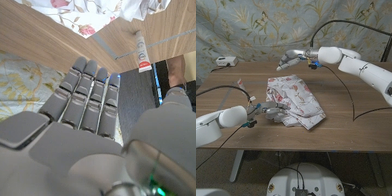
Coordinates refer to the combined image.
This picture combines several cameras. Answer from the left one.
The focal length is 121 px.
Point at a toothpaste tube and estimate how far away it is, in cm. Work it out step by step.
Location: (140, 54)
Edges: (141, 32), (145, 71)
Span in pixels = √((145 − 141)² + (71 − 32)²) = 39 px
Physical span ≈ 12.0 cm
Depth = focal length × physical span / span in pixels = 121 × 12.0 / 39 = 37.2 cm
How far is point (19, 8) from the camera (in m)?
0.257
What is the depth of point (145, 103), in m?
1.822
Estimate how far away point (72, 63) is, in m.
0.538
